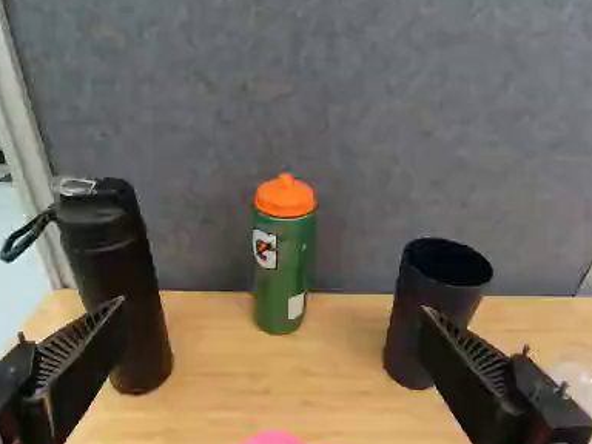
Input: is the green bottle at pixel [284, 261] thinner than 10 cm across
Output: Yep.
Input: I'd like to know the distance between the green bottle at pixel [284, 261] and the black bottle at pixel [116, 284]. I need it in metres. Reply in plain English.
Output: The actual distance between the green bottle at pixel [284, 261] and the black bottle at pixel [116, 284] is close to 0.189 m.
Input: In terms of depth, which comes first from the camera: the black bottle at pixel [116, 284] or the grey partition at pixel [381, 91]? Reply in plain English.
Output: Looking at the black bottle at pixel [116, 284] and the grey partition at pixel [381, 91], the camera sits closer to the black bottle.
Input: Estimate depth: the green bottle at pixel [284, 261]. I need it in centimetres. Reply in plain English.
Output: The camera sees the green bottle at pixel [284, 261] at a depth of 44.2 cm.
